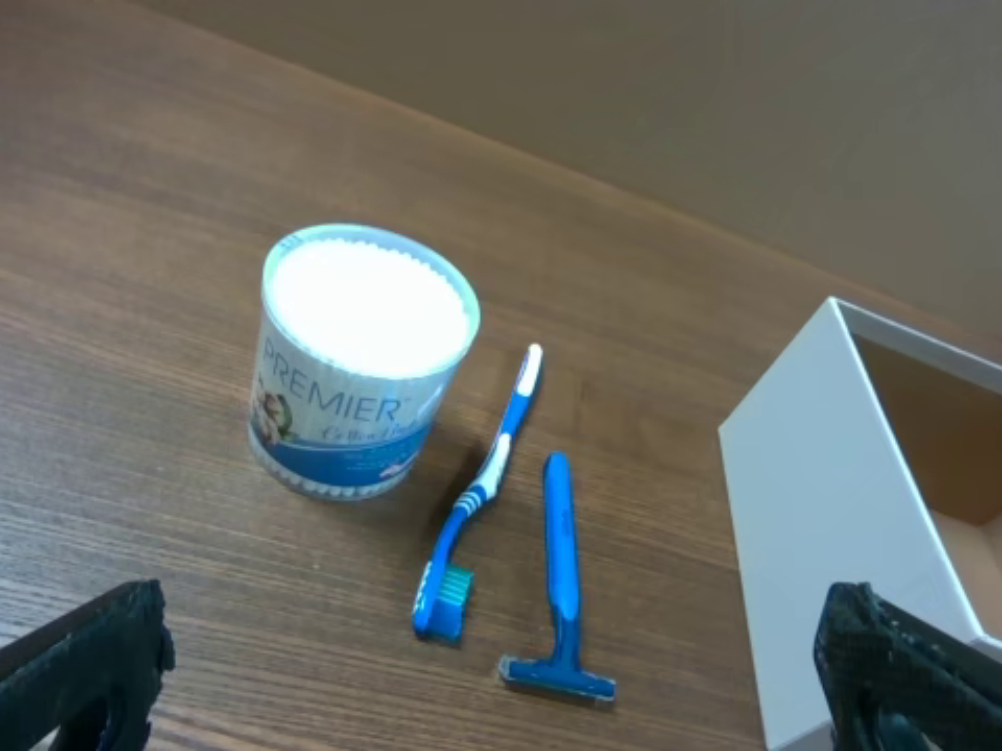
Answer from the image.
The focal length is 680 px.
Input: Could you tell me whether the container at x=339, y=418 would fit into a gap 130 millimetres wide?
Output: yes
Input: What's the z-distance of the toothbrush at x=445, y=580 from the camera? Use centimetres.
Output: 25.4 centimetres
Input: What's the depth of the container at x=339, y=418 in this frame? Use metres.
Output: 0.238 metres
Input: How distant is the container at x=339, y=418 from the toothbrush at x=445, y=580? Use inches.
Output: 2.9 inches
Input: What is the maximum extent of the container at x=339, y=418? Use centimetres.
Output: 10.8 centimetres
